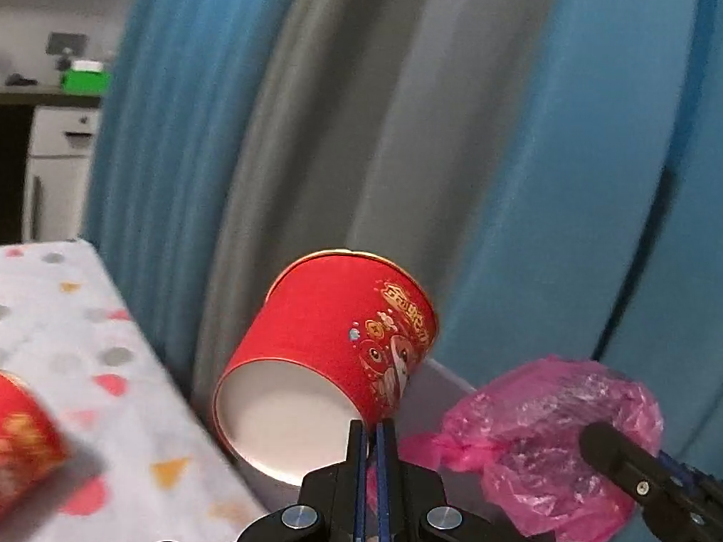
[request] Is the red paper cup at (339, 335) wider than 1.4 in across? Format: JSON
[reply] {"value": true}
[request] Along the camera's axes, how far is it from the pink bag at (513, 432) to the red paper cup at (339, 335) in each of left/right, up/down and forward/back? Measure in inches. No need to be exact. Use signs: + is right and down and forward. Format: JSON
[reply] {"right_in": -3, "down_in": -2, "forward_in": -2}
